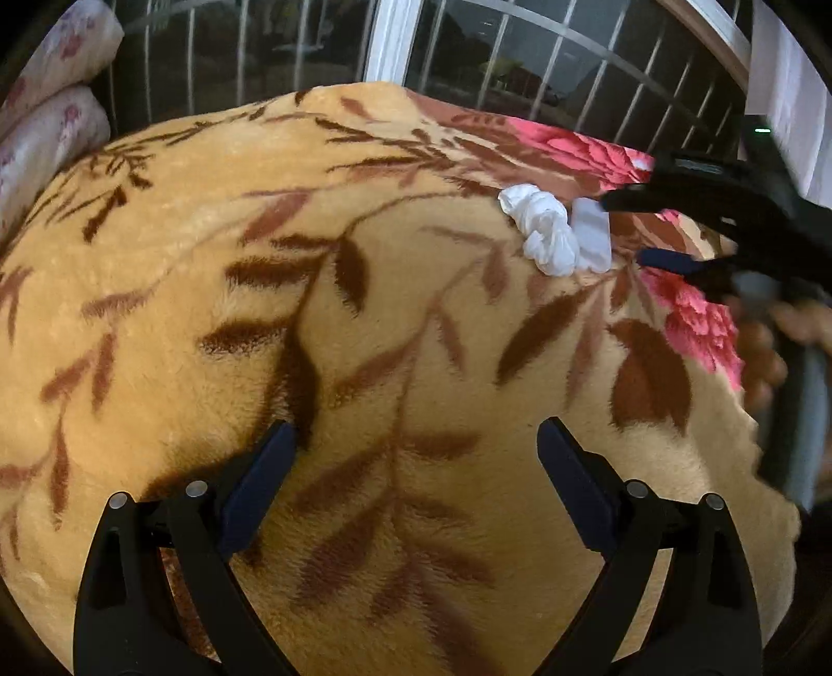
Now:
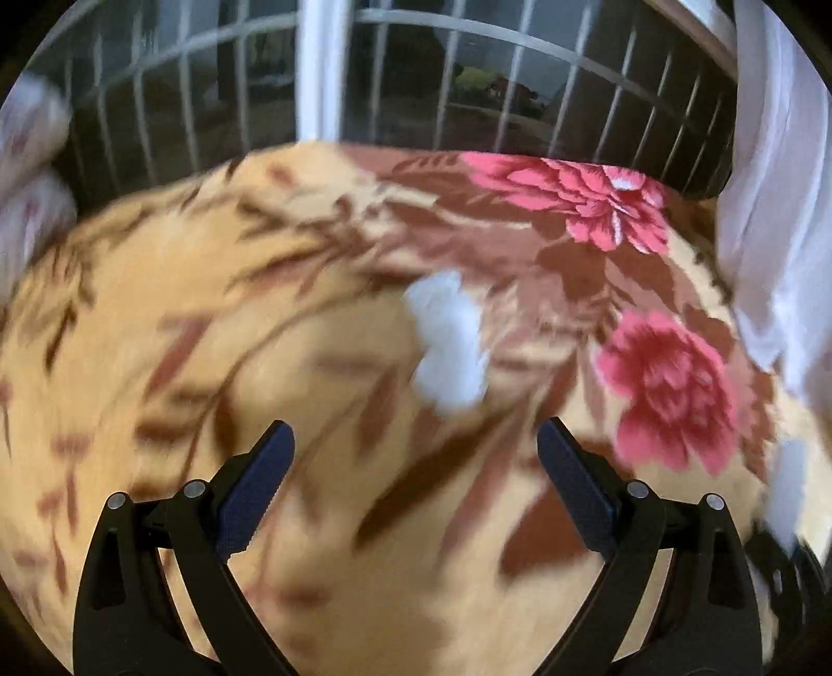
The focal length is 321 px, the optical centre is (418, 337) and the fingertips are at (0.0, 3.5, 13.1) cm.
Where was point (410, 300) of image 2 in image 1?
[506, 198]
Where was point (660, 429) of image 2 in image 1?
[693, 337]
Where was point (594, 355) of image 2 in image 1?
[638, 272]
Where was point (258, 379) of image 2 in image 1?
[380, 235]
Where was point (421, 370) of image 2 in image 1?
[526, 247]
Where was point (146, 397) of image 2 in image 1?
[242, 243]
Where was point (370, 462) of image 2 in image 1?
[500, 304]
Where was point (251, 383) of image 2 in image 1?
[374, 237]
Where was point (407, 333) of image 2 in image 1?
[507, 221]
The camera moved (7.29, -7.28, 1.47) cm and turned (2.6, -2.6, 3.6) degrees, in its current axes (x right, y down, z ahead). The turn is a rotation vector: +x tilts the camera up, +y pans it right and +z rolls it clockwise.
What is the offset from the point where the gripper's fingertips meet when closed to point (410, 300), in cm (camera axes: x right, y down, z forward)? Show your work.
Same point in image 1: (506, 198)
Lens distortion: too large to triangulate
Estimated depth: about 19.2 cm
Right of the camera = (x - centre x) * depth / focal length = (410 - 418) * 19.2 / 321 = -0.5 cm
Down from the camera = (y - centre y) * depth / focal length = (300 - 337) * 19.2 / 321 = -2.2 cm
Offset = (right, down, depth) - fingertips = (-0.5, -2.2, 19.2) - (0.0, 3.5, 13.1) = (-0.5, -5.7, 6.1) cm
Between the fingers? no
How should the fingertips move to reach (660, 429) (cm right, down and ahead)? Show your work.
Same point in image 1: (693, 337)
Lens distortion: too large to triangulate
Estimated depth: about 17.6 cm
Right of the camera: about 17.6 cm
Down from the camera: about 6.6 cm
Offset = (right, down, depth) - fingertips = (17.6, 6.6, 17.6) - (0.0, 3.5, 13.1) = (17.6, 3.1, 4.5) cm
Between the fingers? no
